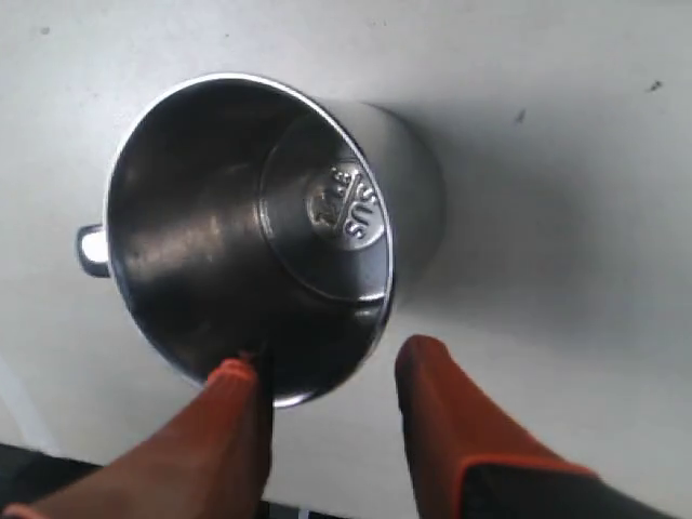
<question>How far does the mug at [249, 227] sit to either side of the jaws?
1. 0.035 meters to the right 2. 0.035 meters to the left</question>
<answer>2.</answer>
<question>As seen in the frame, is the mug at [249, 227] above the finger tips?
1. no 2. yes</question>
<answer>2.</answer>
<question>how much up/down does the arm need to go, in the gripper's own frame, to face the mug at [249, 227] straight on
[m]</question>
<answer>0.004 meters up</answer>
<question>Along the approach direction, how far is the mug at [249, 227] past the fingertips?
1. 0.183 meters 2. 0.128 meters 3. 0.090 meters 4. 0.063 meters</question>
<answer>3.</answer>
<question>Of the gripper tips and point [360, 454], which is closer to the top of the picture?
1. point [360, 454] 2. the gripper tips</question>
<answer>2.</answer>
